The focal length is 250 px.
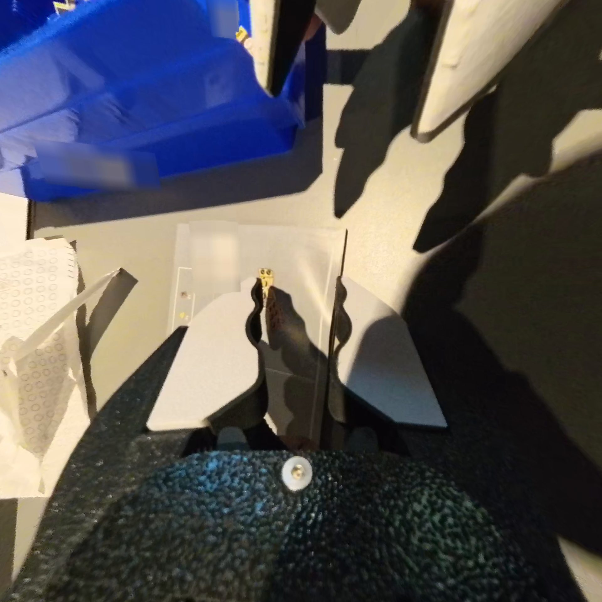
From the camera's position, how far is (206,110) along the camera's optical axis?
12.0 centimetres

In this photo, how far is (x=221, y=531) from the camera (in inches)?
1.65

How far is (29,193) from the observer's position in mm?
227

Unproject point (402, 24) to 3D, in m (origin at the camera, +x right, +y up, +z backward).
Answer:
(0.057, 0.156, -0.142)

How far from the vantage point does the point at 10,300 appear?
212mm

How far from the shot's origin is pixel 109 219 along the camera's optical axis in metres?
0.220

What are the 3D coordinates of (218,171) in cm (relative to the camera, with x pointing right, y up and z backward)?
(-6.0, 9.4, -18.4)

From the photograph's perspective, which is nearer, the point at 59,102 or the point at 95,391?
the point at 59,102

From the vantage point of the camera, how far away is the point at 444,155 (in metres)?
0.134

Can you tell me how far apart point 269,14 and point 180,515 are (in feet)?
0.373

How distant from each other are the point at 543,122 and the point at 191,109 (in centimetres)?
16.8

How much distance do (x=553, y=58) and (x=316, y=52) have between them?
4.88 inches

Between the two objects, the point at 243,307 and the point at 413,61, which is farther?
the point at 413,61

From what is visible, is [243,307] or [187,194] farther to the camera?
[187,194]

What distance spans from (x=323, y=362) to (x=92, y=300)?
0.217 metres

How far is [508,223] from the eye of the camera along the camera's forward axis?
4.89 inches

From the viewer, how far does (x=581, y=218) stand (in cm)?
11.5
